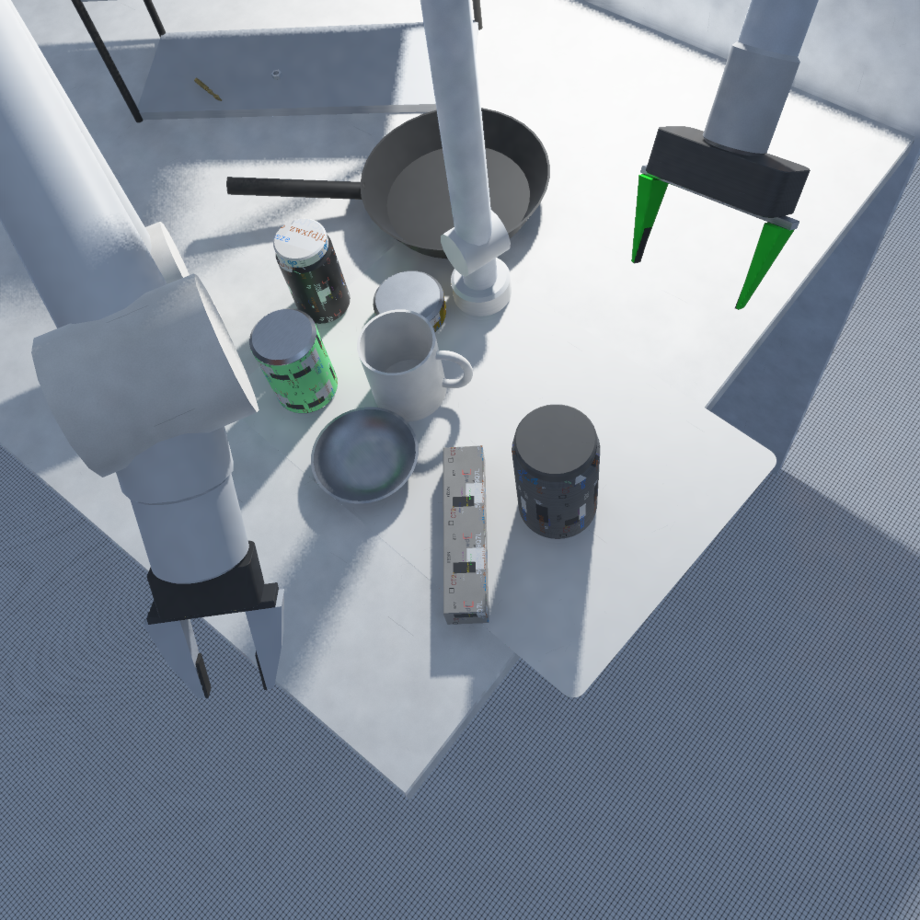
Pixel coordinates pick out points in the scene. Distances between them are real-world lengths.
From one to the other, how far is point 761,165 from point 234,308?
724 millimetres

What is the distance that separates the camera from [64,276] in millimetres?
546

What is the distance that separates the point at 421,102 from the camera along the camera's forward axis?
4.163 ft

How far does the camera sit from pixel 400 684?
36.01 inches

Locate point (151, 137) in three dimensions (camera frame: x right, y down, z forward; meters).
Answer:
(-0.439, -0.459, 1.314)

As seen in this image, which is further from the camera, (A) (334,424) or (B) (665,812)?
(B) (665,812)

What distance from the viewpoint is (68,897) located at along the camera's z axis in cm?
175.7

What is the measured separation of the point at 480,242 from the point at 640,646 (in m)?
1.102

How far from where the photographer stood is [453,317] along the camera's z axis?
1.112m

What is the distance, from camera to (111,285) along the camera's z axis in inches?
21.37

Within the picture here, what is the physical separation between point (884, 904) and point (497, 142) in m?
1.432

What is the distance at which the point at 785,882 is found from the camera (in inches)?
64.52

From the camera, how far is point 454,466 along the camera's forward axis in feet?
3.212

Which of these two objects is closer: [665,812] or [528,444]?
[528,444]

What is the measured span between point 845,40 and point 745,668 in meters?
1.156

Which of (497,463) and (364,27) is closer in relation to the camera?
(497,463)

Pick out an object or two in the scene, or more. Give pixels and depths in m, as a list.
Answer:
- can [293,360]: 0.977 m
- mug [403,351]: 1.071 m

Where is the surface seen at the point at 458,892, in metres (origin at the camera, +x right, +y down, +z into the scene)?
(-0.003, 0.791, 1.688)
